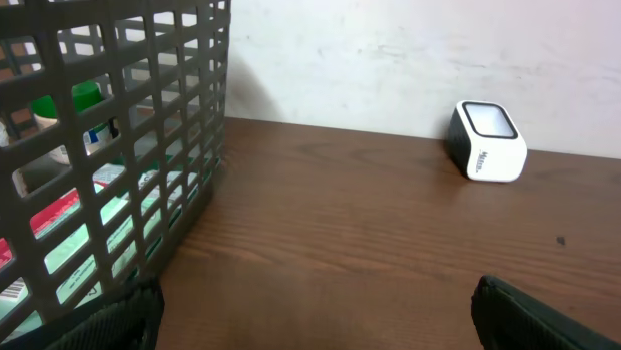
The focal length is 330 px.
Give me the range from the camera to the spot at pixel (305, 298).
28.9 cm
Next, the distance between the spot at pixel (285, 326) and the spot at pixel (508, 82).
54.1 cm
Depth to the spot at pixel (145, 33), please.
18.8 cm
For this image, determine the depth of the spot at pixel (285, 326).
26.5 cm
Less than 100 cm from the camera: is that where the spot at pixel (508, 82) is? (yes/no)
yes
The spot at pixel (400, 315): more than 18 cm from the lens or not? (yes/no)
yes
